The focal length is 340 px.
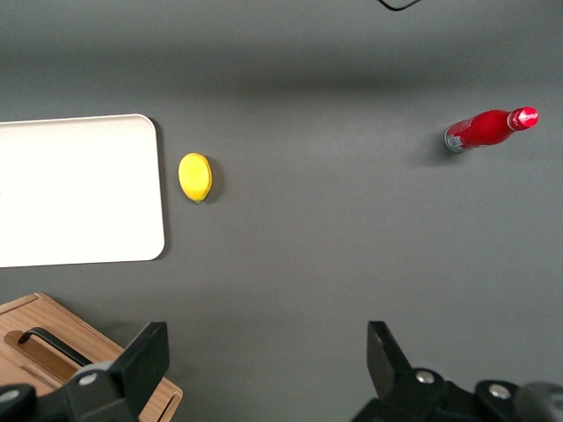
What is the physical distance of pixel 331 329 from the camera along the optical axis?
65.5cm

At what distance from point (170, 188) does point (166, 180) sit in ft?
0.053

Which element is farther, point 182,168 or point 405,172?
point 405,172

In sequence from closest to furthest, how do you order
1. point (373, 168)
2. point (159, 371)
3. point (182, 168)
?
point (159, 371) → point (182, 168) → point (373, 168)

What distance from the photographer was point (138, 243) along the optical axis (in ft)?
2.101

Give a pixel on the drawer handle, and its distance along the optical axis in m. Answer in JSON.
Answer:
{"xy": [53, 345], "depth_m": 0.539}

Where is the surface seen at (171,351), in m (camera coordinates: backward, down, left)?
(-0.657, 0.273, 0.223)

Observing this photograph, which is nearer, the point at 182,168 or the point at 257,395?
the point at 182,168

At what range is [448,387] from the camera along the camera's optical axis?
95 mm

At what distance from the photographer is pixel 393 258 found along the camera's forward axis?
646 mm

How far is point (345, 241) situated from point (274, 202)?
0.504ft

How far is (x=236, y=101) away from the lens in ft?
2.061

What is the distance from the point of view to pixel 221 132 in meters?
0.631

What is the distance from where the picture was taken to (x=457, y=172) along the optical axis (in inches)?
25.07

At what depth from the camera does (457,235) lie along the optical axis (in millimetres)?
644

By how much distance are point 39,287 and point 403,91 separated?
0.787m

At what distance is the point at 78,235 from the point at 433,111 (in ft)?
2.325

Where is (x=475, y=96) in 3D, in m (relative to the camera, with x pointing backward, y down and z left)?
(-0.628, -0.216, -0.355)
